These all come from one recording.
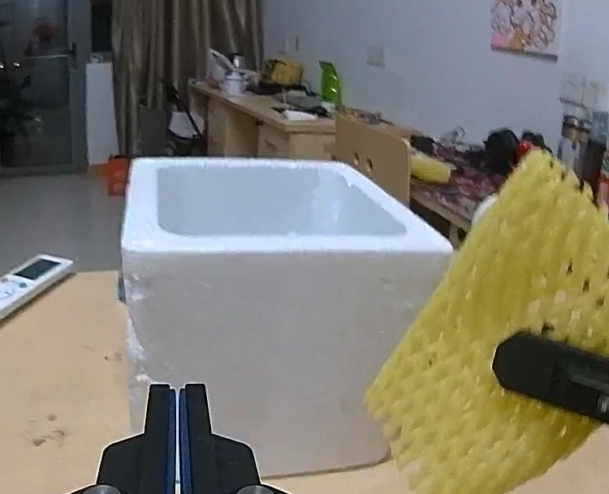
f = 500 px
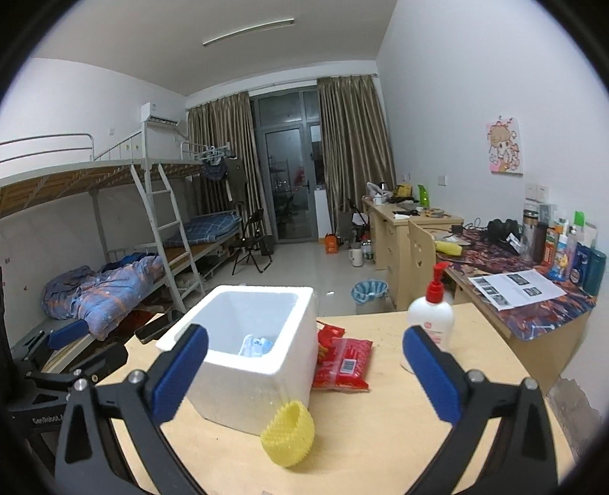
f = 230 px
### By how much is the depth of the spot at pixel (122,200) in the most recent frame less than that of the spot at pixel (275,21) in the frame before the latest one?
1.1 meters.

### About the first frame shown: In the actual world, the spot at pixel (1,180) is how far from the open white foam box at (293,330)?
3.8 meters.

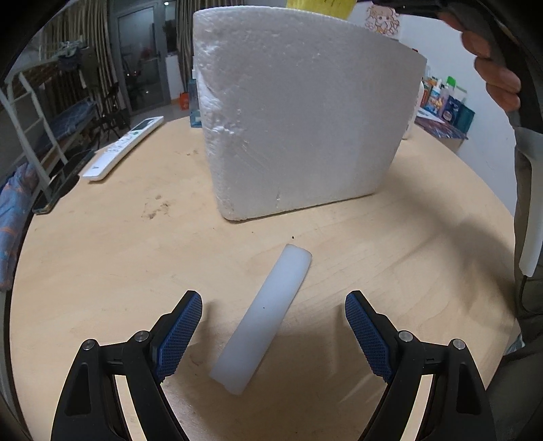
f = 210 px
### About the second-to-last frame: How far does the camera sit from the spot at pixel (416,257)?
1.0 meters.

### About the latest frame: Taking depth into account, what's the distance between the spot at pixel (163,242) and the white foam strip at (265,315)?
0.1 meters.

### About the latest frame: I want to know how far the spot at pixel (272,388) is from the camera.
0.1 meters.

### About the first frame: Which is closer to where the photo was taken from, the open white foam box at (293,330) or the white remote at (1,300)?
The open white foam box.

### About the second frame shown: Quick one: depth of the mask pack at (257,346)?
0.3 meters.

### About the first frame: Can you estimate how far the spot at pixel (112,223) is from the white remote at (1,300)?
2.4 meters.

